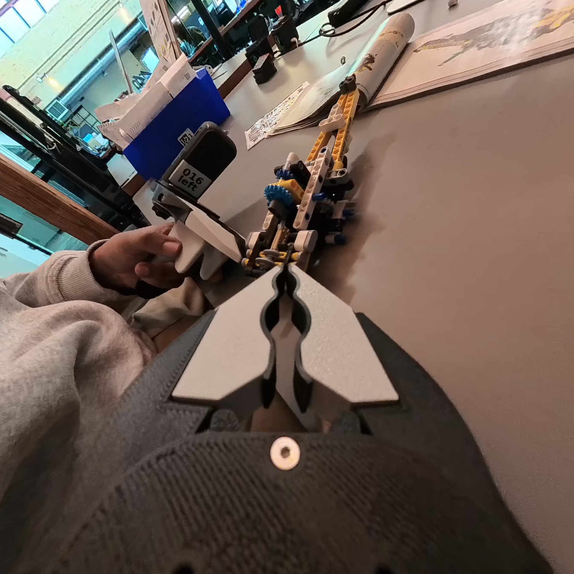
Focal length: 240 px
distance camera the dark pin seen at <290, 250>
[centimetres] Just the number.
16.4
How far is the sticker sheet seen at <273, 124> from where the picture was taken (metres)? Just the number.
0.421
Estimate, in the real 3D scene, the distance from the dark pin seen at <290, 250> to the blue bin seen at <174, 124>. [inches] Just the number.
24.6
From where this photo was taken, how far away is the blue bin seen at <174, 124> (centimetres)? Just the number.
58.4
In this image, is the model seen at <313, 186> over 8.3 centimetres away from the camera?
Yes.
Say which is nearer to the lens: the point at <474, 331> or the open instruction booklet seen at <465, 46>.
point at <474, 331>
